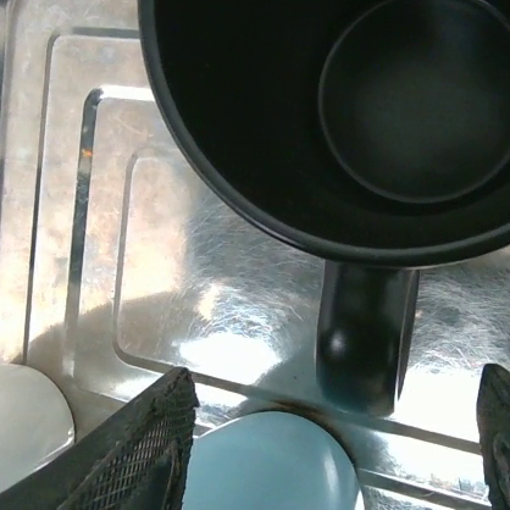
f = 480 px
1. If you had to point to where the black mug at 399,95 is, would you point left or right of centre?
Right
2. Suppose the left side of the image were blacked out. Would the black mug at 399,95 be hidden?
No
